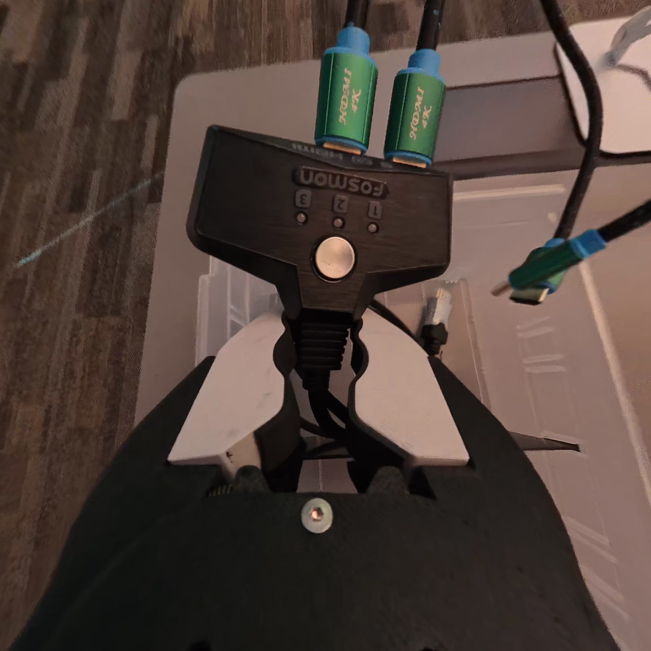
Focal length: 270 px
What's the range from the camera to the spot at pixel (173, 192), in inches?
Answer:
11.9 inches
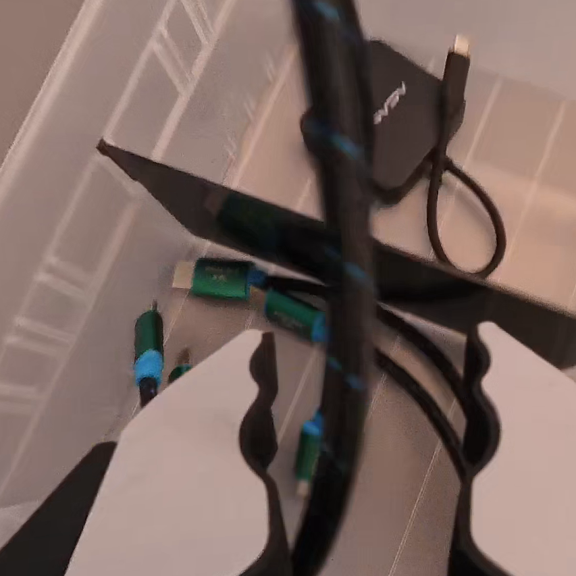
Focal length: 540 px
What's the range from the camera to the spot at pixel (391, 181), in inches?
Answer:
10.1 inches
